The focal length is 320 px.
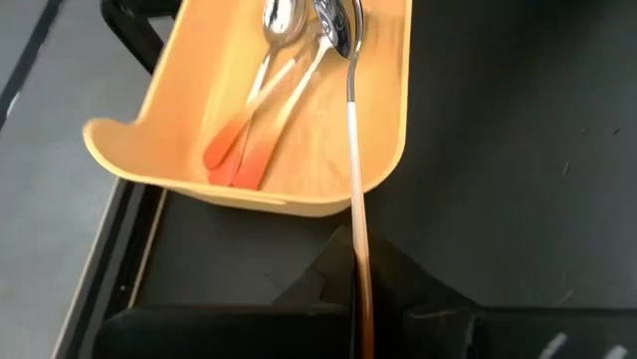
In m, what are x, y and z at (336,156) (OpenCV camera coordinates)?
(0.010, -0.018, 0.215)

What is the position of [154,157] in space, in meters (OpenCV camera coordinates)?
(-0.092, -0.014, 0.177)

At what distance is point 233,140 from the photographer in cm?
21.7

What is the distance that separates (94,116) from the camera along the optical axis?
1210 millimetres

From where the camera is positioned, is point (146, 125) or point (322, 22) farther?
point (322, 22)

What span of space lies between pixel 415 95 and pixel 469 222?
0.315 ft

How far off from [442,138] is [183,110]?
0.17m

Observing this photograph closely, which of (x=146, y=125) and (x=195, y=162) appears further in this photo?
(x=195, y=162)

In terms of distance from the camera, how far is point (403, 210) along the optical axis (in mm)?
204

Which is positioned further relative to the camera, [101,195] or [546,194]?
[101,195]

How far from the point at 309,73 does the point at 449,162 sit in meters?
0.11

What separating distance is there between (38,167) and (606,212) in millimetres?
1533

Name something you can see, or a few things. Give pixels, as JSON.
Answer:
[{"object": "copper-handled spoon", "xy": [354, 150]}, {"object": "yellow bin", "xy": [383, 159]}]

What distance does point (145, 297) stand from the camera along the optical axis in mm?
195

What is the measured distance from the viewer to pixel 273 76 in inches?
9.29

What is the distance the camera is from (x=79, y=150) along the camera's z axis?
116.4 centimetres

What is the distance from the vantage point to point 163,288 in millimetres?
196

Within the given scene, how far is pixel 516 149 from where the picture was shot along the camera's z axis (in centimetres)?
21.3
